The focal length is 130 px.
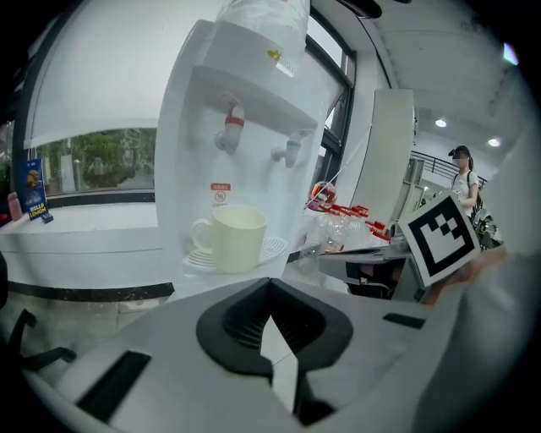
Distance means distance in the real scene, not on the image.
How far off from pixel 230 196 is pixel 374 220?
133.9 centimetres

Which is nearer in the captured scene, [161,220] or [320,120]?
[161,220]

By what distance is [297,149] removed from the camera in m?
0.202

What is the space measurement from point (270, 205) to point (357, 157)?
52.15 inches

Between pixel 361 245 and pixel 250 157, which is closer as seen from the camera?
pixel 250 157

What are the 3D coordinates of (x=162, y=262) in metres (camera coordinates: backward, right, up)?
(-0.410, -0.432, -0.187)

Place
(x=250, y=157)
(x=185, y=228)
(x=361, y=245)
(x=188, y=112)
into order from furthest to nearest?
(x=361, y=245), (x=250, y=157), (x=185, y=228), (x=188, y=112)

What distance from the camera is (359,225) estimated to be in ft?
2.445

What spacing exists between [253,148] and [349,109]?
1.627 m

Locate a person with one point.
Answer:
(464,173)

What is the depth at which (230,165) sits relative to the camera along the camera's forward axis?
0.665 ft

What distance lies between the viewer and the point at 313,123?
221mm

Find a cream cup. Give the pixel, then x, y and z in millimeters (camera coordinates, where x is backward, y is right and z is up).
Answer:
(233, 238), at (-163, -48, -30)

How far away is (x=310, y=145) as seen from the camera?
0.251 metres

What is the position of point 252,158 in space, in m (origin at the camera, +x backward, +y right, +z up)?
(-0.219, -0.032, 0.105)

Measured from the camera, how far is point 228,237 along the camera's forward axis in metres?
0.162

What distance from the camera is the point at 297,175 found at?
27.9 centimetres

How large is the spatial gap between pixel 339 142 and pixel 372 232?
42.44 inches

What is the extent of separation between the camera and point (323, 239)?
0.819 metres

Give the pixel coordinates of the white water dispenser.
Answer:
[246,127]
